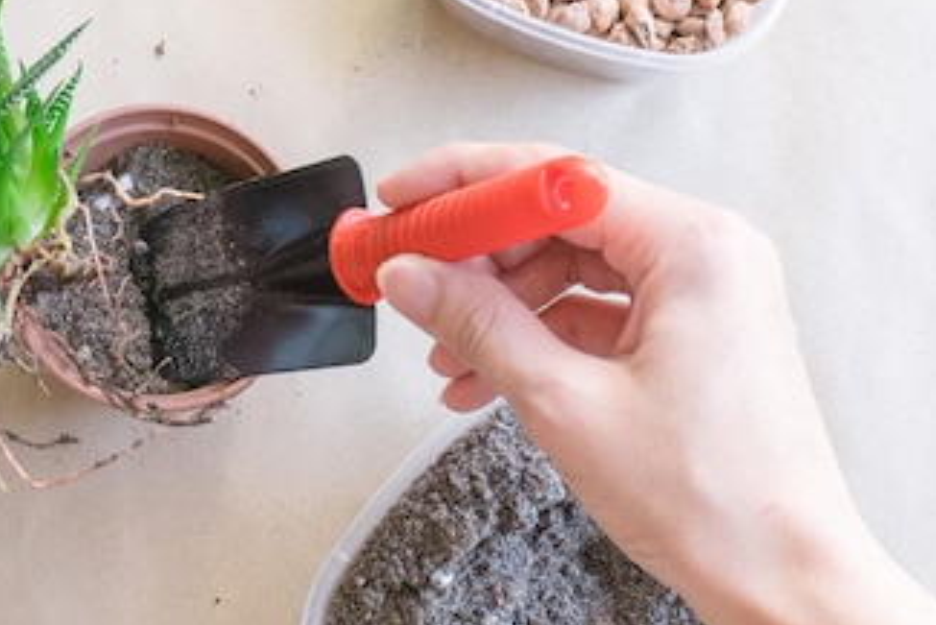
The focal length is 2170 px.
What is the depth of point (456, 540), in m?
0.643
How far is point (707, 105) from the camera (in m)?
0.724
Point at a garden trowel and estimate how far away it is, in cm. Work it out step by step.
Pixel: (324, 260)
Edge pixels: (156, 306), (606, 180)
Apparent size = √((606 − 156)² + (306 − 180)²) = 467 px
Actual size ≈ 13.2 cm
Depth = focal length × actual size ÷ apparent size = 2170 × 13.2 ÷ 467 = 61.3 cm
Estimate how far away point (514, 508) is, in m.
0.646
